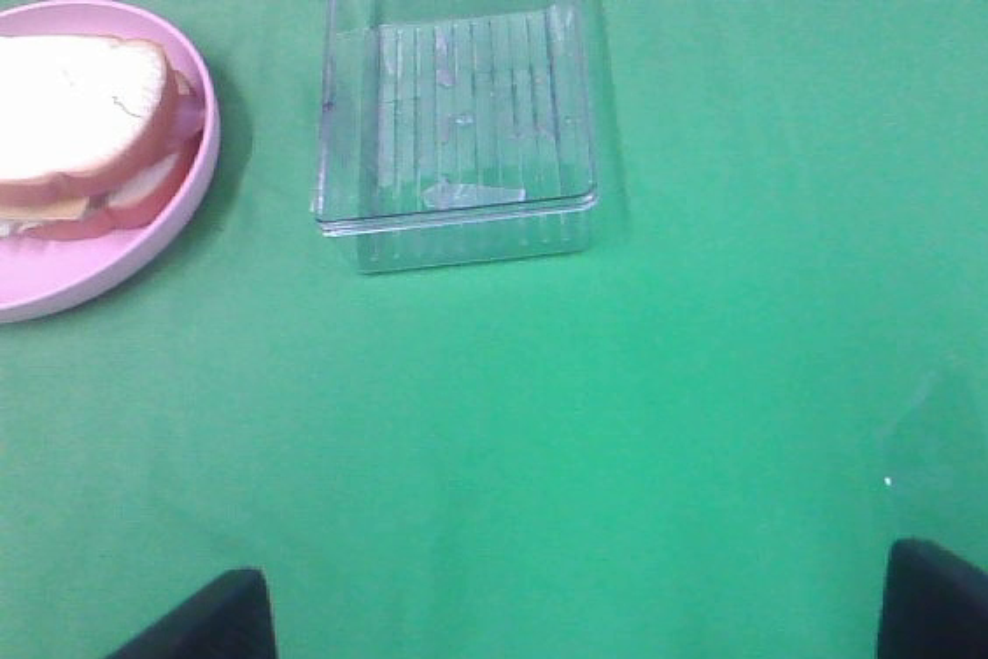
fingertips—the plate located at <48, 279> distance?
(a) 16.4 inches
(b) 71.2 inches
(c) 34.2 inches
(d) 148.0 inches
(a)

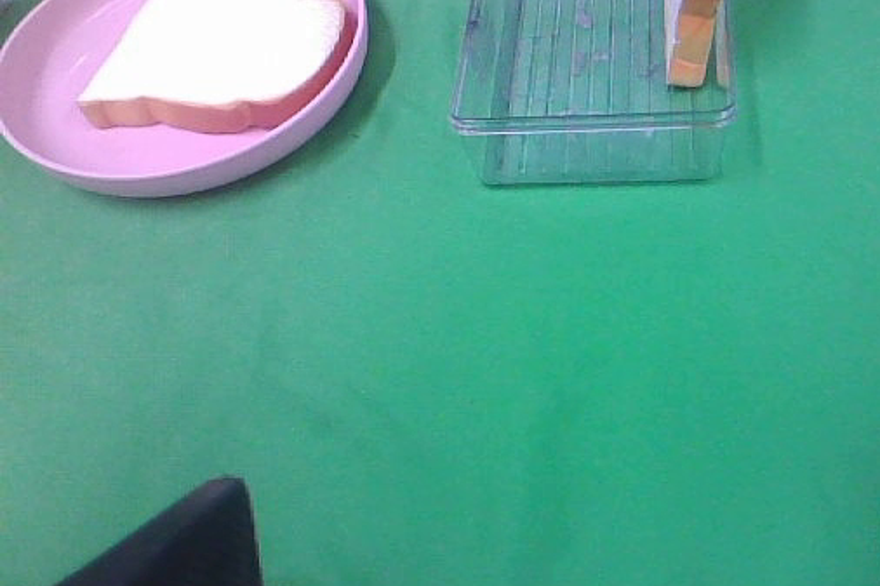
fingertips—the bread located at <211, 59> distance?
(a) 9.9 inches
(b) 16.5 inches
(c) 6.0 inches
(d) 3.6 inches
(b)

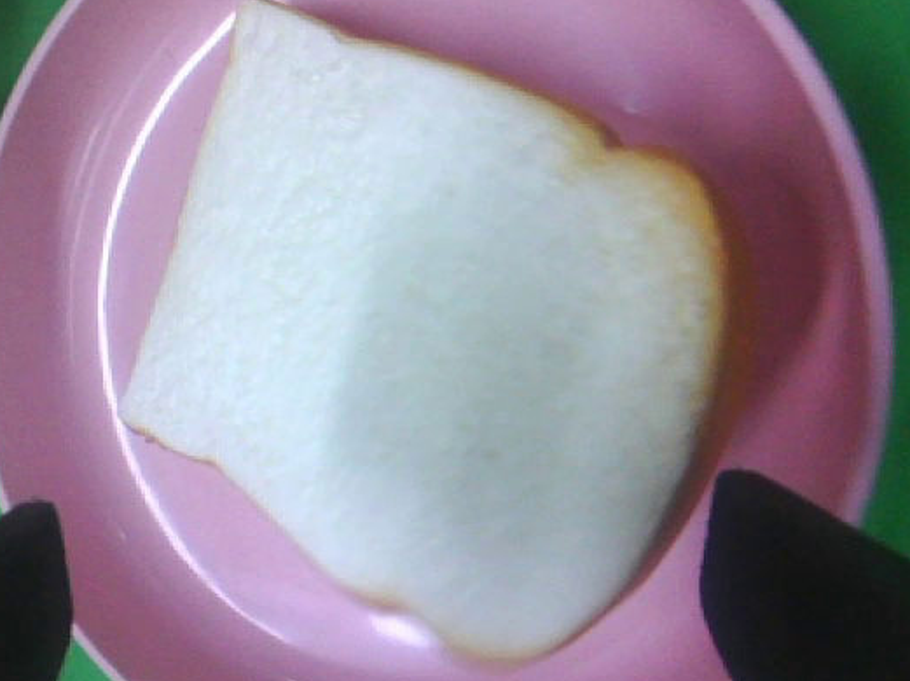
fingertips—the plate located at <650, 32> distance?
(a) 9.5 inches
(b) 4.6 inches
(b)

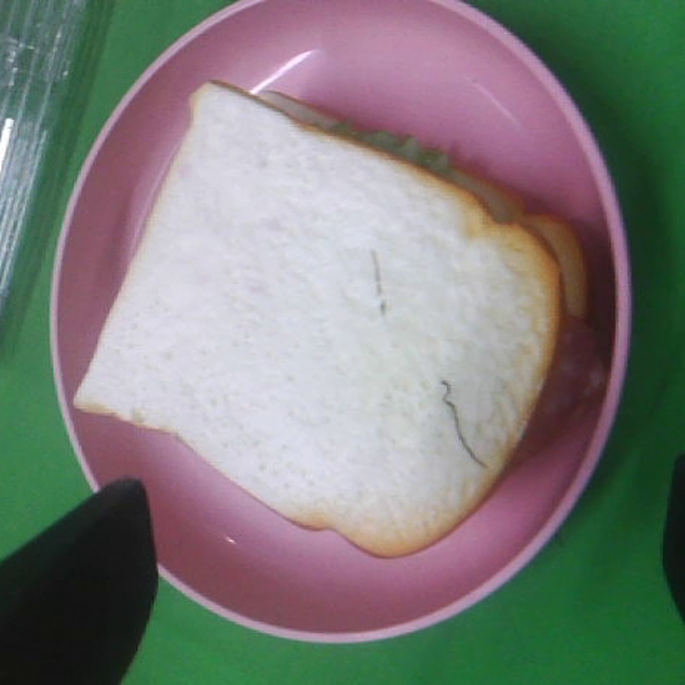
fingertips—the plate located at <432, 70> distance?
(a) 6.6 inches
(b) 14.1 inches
(a)

